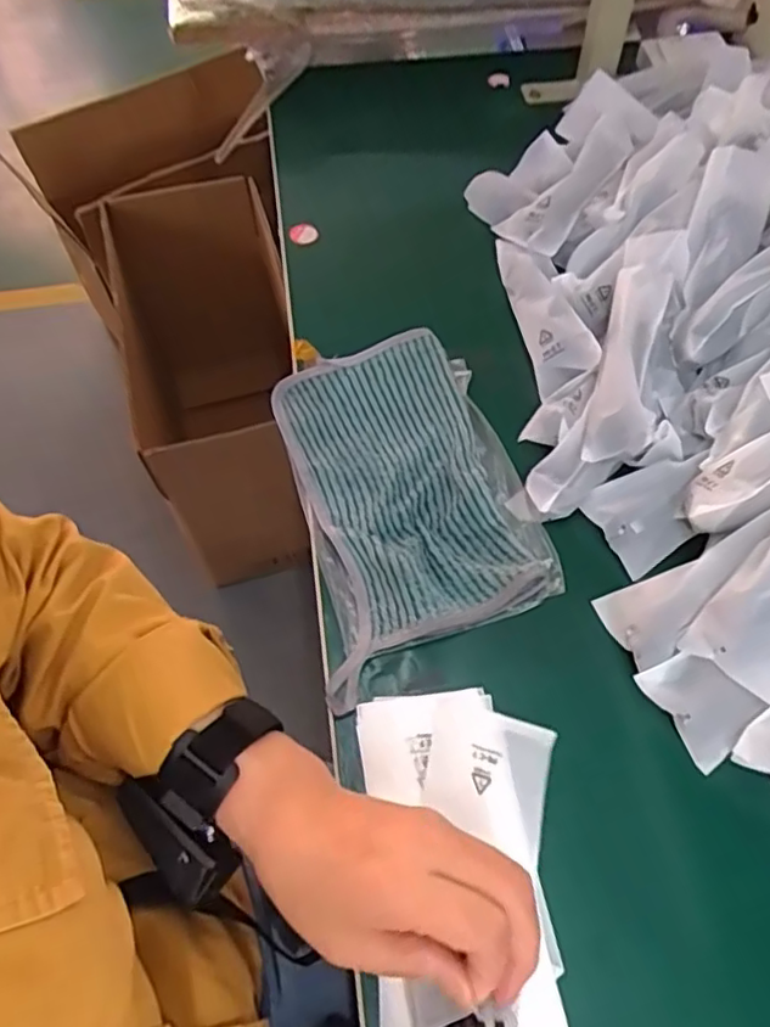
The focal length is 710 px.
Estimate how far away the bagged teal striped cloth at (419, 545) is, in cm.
47.6
